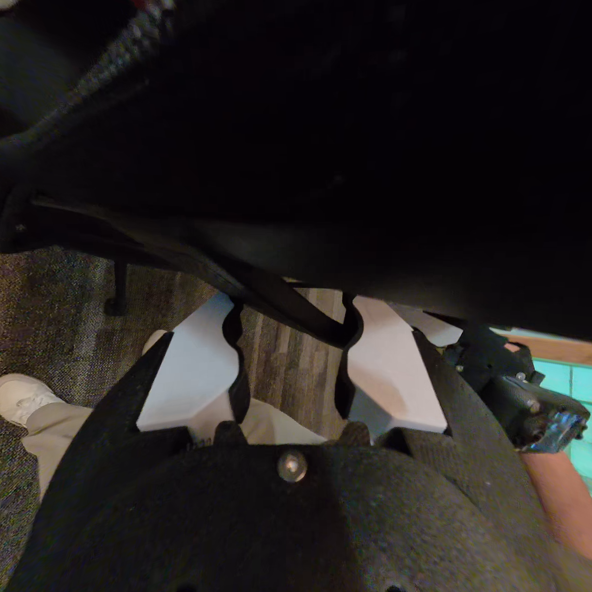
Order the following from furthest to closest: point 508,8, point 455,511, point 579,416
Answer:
point 579,416 > point 455,511 > point 508,8

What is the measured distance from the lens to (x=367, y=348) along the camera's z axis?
3.28 inches

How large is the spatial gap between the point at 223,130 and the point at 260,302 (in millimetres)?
55

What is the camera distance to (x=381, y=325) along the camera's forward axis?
0.093 meters

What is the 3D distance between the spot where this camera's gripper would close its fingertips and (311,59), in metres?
0.123

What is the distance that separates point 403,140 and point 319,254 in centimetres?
2.5

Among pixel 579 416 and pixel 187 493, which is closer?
pixel 187 493

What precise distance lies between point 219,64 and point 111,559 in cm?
7.5

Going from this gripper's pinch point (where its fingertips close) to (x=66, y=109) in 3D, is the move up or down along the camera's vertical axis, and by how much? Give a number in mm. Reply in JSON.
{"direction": "up", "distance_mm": 23}

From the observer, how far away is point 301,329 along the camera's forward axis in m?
0.098

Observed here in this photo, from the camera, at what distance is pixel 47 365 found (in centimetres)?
76.6

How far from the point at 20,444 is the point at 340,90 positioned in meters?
1.164

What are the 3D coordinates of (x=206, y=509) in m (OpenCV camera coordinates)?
(-0.016, 0.038, 0.044)

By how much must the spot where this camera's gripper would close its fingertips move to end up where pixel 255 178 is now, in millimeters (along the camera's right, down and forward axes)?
(-7, -7, -107)

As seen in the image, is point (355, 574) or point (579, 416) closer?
point (355, 574)

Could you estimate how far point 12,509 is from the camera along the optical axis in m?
0.721

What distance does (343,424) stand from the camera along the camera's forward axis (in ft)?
7.298

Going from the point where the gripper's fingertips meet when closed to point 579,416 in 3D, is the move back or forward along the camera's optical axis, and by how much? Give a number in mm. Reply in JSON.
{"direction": "forward", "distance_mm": 23}

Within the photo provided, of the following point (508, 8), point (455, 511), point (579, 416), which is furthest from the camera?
point (579, 416)

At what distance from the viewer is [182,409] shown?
0.064 metres

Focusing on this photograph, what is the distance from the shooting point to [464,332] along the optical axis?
23.9 centimetres

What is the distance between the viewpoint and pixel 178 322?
3.495ft

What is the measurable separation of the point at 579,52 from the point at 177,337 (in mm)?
100

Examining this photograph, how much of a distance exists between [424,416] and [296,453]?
35mm

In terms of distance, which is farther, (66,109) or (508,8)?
(66,109)

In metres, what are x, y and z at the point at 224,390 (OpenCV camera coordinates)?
(-0.020, 0.026, 0.069)

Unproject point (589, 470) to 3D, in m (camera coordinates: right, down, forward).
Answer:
(4.512, 2.691, 3.820)
